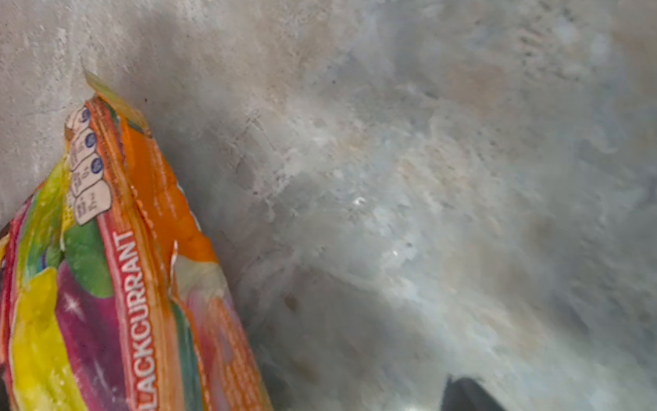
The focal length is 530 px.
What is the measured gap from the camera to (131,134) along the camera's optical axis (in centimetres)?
13.7

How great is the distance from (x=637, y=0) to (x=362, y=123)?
0.057 meters

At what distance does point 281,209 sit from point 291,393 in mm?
48

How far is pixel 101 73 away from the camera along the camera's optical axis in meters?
0.167

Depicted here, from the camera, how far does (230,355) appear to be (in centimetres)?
13.5

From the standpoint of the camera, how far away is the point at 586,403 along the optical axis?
0.406 ft

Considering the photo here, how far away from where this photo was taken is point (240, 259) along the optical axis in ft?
0.512

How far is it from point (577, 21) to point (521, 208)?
36 mm

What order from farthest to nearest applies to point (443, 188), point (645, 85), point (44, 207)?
point (44, 207) → point (443, 188) → point (645, 85)

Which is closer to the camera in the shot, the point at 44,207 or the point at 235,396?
the point at 235,396

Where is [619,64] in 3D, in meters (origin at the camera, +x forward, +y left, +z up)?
(0.106, -0.052, 0.025)

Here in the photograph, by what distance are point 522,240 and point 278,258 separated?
0.201ft

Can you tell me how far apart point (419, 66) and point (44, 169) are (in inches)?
5.93

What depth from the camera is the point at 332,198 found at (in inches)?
5.44

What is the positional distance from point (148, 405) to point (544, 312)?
0.088 meters

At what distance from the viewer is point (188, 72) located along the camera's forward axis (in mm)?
150

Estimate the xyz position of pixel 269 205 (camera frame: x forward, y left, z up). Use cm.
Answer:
(14.7, 1.8, 0.0)

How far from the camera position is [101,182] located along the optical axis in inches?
5.28

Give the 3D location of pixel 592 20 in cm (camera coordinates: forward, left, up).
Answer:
(10.6, -4.8, 3.3)

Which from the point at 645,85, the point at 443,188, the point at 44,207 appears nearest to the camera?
the point at 645,85

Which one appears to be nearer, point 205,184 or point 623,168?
point 623,168

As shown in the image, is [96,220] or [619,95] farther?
[96,220]

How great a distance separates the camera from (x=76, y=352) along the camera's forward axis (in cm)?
13.2
